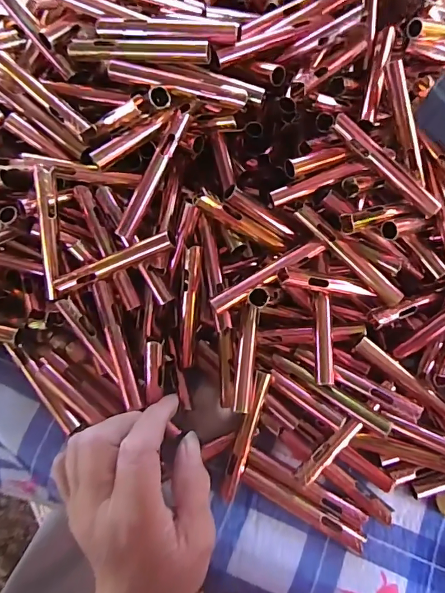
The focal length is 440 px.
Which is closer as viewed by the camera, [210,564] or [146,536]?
[146,536]

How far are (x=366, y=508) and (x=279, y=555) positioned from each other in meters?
0.062

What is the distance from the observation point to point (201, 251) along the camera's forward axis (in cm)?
27.6

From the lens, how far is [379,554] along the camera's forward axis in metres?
0.274

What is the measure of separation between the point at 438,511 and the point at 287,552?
0.324 feet

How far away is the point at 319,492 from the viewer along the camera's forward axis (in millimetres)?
277

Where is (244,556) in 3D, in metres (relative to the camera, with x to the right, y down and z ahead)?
(0.014, 0.161, 0.278)

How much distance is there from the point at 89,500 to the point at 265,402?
0.379ft

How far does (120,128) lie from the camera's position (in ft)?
0.870

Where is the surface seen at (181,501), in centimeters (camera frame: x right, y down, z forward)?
(-2.4, 11.8, 25.9)

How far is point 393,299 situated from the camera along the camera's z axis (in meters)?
0.266

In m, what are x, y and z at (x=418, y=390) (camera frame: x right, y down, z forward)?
(0.122, 0.058, 0.269)

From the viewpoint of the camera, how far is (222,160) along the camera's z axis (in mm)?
282

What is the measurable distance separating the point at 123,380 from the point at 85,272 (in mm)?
70

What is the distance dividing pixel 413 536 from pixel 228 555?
0.383 ft

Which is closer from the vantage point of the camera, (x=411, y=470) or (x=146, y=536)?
(x=146, y=536)

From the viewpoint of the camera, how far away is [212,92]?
0.816 ft

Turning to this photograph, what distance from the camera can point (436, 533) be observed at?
0.903ft

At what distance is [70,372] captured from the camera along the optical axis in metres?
0.287

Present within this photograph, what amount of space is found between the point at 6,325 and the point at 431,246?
0.977 ft

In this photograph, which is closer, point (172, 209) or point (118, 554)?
point (118, 554)
